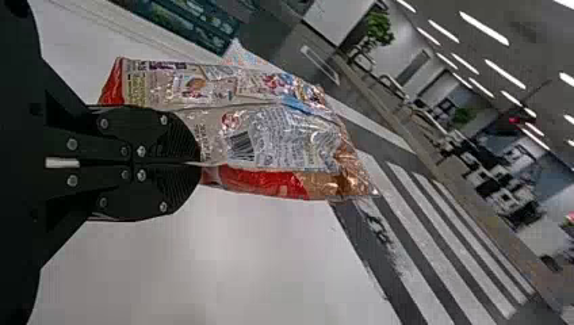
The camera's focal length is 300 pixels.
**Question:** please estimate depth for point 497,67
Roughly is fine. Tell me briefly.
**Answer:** Measured from the camera, point 497,67 is 7.46 m away.

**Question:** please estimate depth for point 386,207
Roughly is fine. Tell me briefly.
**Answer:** Measured from the camera, point 386,207 is 3.01 m away.

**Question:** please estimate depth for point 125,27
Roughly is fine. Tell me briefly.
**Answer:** Measured from the camera, point 125,27 is 0.55 m away.

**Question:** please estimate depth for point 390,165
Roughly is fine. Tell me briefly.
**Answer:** Measured from the camera, point 390,165 is 4.30 m away.

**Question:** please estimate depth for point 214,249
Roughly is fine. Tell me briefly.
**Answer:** Measured from the camera, point 214,249 is 0.34 m away.

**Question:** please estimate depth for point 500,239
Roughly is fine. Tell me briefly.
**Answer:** Measured from the camera, point 500,239 is 5.92 m away.

